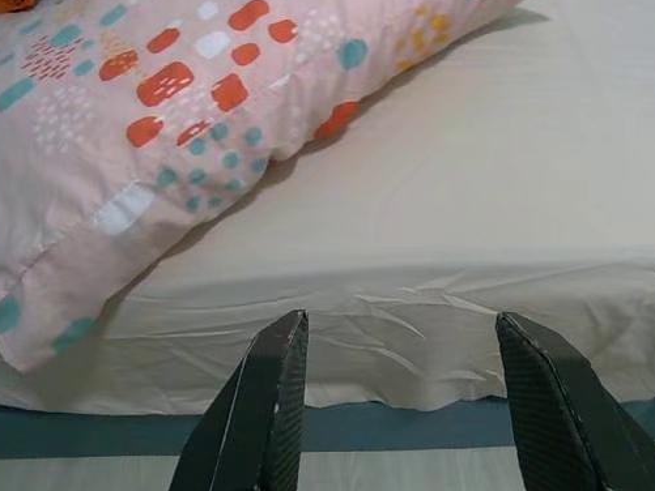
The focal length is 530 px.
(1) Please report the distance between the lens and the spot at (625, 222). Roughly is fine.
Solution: 19 inches.
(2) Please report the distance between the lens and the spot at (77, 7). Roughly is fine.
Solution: 23 inches.
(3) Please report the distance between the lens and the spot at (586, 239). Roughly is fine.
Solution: 19 inches.
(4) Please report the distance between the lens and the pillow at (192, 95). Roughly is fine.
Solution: 18 inches.
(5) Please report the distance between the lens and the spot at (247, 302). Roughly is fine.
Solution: 20 inches.
